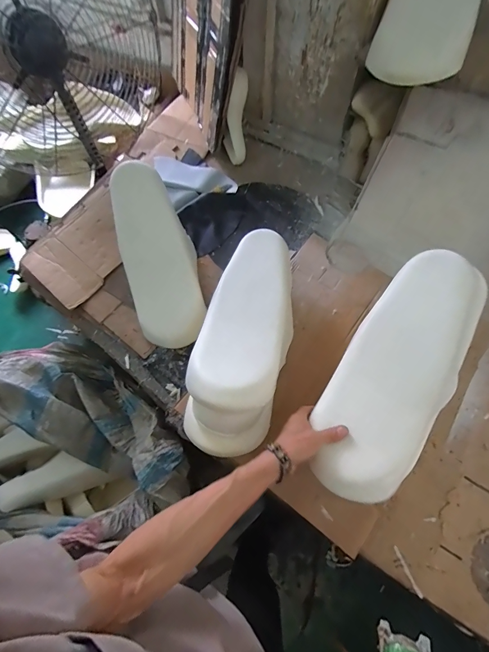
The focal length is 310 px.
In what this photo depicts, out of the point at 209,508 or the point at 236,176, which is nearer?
the point at 209,508

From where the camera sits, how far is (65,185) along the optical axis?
117.7cm

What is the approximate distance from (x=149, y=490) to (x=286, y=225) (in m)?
0.781

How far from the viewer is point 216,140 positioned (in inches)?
37.63

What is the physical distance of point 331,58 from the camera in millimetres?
781

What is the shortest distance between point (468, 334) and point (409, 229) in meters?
0.375

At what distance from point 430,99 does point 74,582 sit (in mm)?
977

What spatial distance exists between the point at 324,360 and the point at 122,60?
45.67 inches

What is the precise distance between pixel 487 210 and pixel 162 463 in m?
0.974

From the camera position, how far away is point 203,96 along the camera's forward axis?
99.7 centimetres

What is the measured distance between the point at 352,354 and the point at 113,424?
27.12 inches

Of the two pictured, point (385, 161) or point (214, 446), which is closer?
point (214, 446)

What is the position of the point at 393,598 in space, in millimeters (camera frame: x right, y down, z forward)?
(538, 988, 1129)

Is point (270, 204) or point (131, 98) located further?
point (131, 98)

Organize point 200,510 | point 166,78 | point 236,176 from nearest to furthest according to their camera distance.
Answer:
point 200,510 → point 236,176 → point 166,78

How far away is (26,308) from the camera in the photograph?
175.2cm

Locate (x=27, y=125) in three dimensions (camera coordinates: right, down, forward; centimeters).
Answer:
(-80.0, -73.8, 114.9)

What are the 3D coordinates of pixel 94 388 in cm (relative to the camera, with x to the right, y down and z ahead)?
(-44.9, 18.6, 93.2)

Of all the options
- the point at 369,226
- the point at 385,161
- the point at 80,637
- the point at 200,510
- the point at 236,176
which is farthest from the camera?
the point at 236,176

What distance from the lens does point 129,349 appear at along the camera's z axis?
80.9cm

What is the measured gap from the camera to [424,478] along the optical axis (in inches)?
25.46

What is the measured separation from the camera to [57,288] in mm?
871

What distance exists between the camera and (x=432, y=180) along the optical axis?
0.751m
